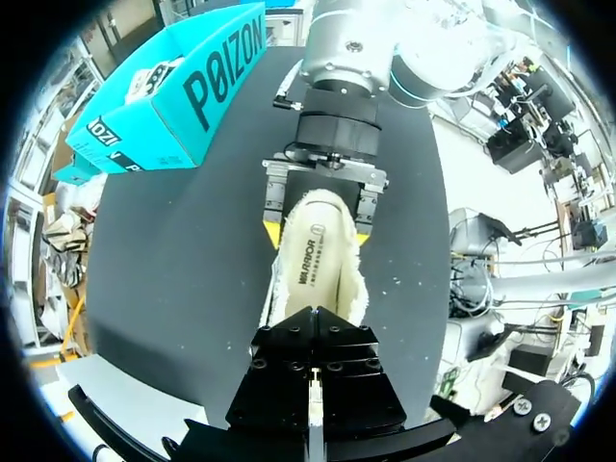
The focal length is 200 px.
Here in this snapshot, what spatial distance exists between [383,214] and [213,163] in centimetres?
26.5

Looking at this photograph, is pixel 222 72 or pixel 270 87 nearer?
pixel 222 72

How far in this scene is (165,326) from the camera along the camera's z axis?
0.211 meters

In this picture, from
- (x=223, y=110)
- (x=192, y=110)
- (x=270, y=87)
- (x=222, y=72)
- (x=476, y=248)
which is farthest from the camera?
(x=476, y=248)

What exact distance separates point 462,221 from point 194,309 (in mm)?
1068

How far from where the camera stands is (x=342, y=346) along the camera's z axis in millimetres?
74

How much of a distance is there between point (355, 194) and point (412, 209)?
0.096 m

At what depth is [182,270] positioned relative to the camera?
9.12 inches

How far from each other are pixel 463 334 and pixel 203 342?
1038mm

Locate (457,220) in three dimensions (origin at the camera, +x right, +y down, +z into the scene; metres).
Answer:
(0.709, -0.079, 0.821)

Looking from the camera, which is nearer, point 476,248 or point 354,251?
point 354,251

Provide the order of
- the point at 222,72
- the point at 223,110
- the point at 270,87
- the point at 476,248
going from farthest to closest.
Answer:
the point at 476,248 → the point at 270,87 → the point at 223,110 → the point at 222,72

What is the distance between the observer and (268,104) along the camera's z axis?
0.983 feet

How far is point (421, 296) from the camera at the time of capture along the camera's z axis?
263 millimetres

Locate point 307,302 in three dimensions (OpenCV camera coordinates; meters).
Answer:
(-0.007, 0.075, 0.222)

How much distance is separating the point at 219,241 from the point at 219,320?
10.5 centimetres

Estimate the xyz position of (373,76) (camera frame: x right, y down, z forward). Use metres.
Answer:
(0.058, -0.155, 0.145)

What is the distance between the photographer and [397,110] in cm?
33.8

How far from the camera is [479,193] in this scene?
1265 mm

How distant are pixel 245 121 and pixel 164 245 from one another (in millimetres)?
234

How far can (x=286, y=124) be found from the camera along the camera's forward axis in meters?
0.293

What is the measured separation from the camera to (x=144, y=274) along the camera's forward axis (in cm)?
22.0

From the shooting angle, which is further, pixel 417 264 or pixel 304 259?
pixel 417 264
